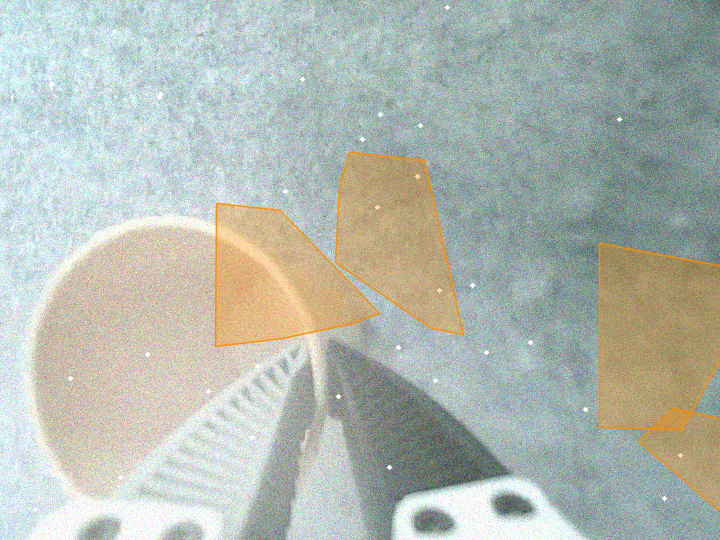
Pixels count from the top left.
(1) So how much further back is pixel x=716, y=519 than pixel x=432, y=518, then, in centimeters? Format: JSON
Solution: {"estimate_cm": 11.3}
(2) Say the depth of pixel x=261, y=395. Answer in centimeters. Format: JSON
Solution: {"estimate_cm": 10.5}
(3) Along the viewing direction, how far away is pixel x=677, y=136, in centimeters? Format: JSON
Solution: {"estimate_cm": 18.4}
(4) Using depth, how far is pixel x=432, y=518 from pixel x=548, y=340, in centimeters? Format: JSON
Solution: {"estimate_cm": 14.1}
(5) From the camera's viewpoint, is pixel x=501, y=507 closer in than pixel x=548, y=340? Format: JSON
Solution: {"estimate": true}
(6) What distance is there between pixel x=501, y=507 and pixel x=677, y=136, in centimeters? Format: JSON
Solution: {"estimate_cm": 16.6}
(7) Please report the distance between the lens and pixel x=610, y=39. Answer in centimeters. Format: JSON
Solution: {"estimate_cm": 18.7}
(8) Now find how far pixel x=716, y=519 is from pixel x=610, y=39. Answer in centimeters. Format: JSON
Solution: {"estimate_cm": 18.1}
